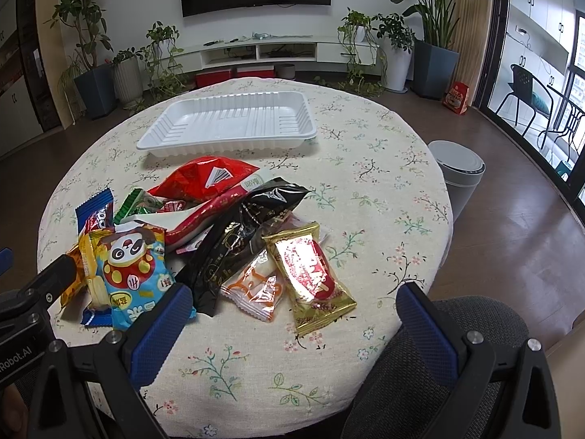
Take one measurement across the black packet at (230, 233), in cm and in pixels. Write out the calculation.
Actual size ≈ 4.1 cm
Endpoints: (215, 222), (256, 254)
Size in pixels = √((256 − 215)² + (254 − 222)²) = 52 px
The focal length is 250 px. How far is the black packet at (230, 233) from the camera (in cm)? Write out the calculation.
Distance from the camera = focal length × actual size / size in pixels = 250 × 4.1 / 52 = 19.7 cm
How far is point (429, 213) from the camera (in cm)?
25.5
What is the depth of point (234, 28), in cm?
175.9
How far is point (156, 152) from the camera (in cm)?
32.8
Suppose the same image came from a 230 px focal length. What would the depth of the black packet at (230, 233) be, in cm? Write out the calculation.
Distance from the camera = focal length × actual size / size in pixels = 230 × 4.1 / 52 = 18.1 cm
